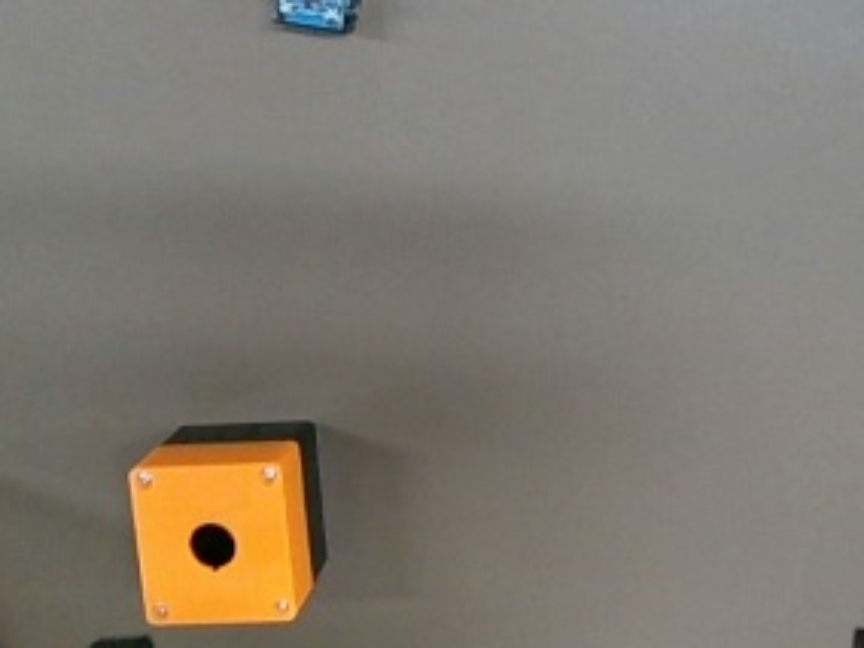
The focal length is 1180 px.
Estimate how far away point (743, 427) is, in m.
0.591
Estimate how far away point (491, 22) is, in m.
0.565
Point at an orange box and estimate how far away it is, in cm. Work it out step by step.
Position in the image: (229, 536)
Opposite edges: (221, 428), (235, 622)
Size in the image = √((235 − 221)² + (622 − 428)²) = 195 px
Physical size ≈ 9.2 cm
Depth = focal length × physical size / size in the image = 1180 × 9.2 / 195 = 55.7 cm
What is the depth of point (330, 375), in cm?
59.4
